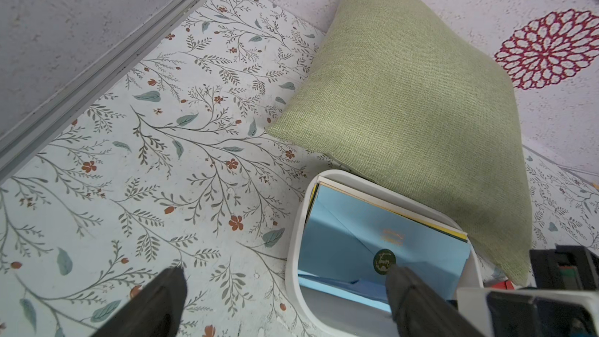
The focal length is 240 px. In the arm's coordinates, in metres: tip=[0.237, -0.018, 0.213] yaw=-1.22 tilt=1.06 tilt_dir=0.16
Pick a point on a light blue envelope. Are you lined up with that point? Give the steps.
Light blue envelope: at (357, 239)
Where the gripper would land if lowered vertically: (230, 295)
Error right in the image ≈ 0.128 m
Error up in the image ≈ 0.051 m
Image right, in the arm's axes = (cos(yaw), sin(yaw)) = (cos(-1.22), sin(-1.22)) = (0.344, -0.939)
Image up, in the arm's axes = (-sin(yaw), cos(yaw)) = (0.939, 0.344)
Move = error right · image right + error up · image up = 0.128 · (0.344, -0.939) + 0.051 · (0.939, 0.344) = (0.092, -0.103) m
New position = tip + move = (0.237, -0.018) + (0.092, -0.103) = (0.329, -0.121) m
Distance to move = √(0.092² + (-0.103)²) = 0.138 m
Lined up (within 0.02 m)? 0.138 ≥ 0.02, so no
